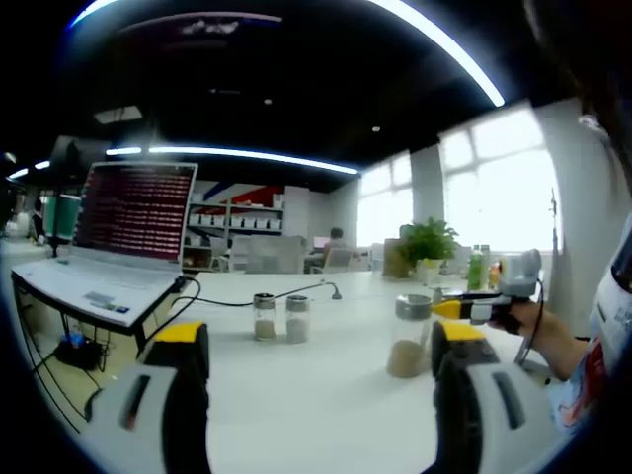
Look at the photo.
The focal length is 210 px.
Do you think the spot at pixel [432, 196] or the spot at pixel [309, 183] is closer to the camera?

spot at pixel [432, 196]

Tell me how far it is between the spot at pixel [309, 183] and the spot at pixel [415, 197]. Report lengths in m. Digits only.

3.41

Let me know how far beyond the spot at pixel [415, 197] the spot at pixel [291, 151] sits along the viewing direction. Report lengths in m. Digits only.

0.84

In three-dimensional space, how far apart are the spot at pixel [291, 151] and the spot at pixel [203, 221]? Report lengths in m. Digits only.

2.79

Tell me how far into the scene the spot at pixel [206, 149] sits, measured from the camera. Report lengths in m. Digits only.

3.07

